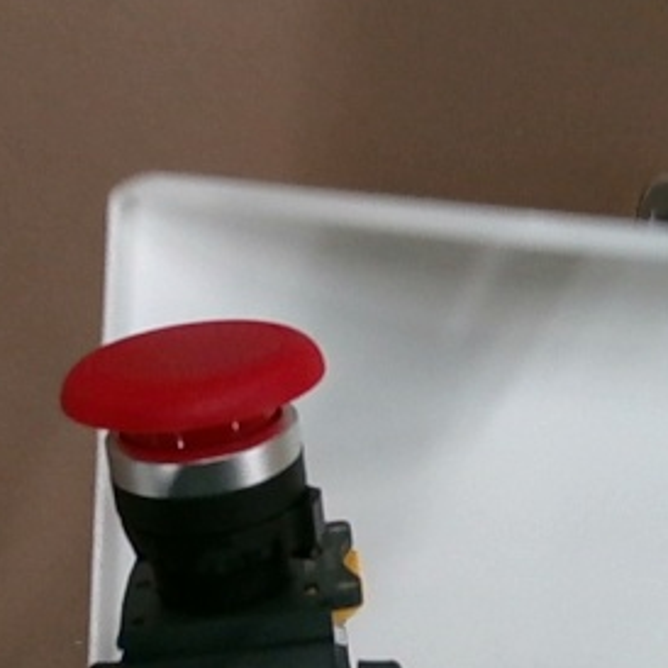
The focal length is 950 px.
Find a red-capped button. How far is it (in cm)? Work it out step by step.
Location: (193, 388)
Opposite edges: (62, 406), (321, 377)
Span in pixels = √((321 - 62)² + (406 - 377)²) = 261 px
Actual span ≈ 3.7 cm
Distance = focal length · actual span / span in pixels = 950 · 3.7 / 261 = 13.5 cm
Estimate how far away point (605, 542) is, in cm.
25.5
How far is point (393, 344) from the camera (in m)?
0.234
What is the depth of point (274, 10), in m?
0.338
